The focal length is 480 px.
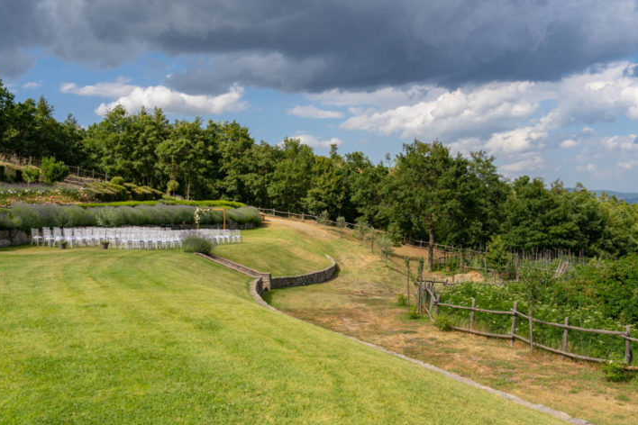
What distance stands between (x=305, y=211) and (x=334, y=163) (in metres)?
13.8

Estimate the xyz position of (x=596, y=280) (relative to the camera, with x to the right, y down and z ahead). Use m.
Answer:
(9.63, 2.38, 17.03)

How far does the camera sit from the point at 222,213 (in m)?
39.2

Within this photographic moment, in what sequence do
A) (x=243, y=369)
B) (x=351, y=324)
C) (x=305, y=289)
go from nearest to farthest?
(x=243, y=369)
(x=351, y=324)
(x=305, y=289)

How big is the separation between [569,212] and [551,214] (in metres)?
2.70

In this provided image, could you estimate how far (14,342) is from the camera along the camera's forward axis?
21.3ft

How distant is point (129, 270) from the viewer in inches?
598

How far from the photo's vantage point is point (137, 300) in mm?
10275

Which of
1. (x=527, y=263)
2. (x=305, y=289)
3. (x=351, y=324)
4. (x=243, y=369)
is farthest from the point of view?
(x=527, y=263)

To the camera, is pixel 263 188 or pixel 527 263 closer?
pixel 527 263

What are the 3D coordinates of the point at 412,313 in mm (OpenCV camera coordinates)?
(3692, 4060, 19125)

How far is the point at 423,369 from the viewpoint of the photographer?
33.2ft

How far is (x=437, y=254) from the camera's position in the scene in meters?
51.9

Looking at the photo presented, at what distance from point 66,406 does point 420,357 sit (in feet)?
34.1

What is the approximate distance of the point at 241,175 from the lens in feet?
216

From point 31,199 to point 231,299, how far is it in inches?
946

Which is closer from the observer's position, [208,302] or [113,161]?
[208,302]

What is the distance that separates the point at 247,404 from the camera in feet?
18.6

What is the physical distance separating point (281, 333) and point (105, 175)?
2412 inches

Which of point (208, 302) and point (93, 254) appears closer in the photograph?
point (208, 302)

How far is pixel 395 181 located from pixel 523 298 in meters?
30.1

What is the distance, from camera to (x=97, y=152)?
73.2 metres

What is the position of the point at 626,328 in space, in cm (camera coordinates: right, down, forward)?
(761, 289, 1215)
